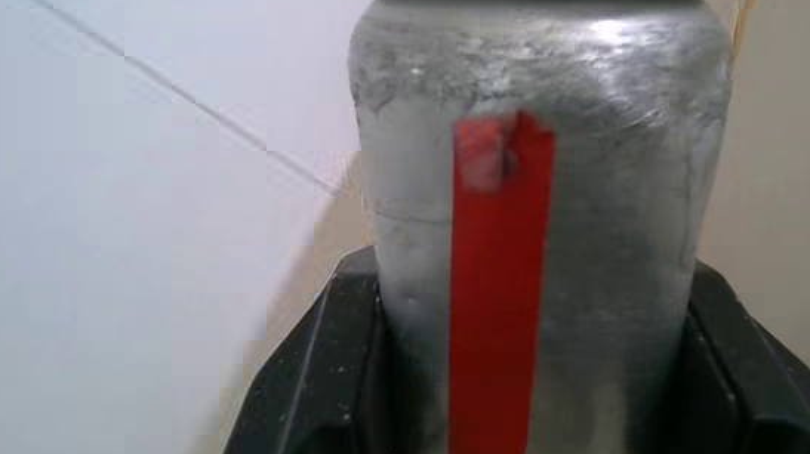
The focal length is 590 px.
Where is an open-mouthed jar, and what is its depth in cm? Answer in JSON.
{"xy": [536, 192], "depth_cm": 5.8}
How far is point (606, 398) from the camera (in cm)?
6.7
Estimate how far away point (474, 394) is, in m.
0.065
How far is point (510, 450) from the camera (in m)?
0.067
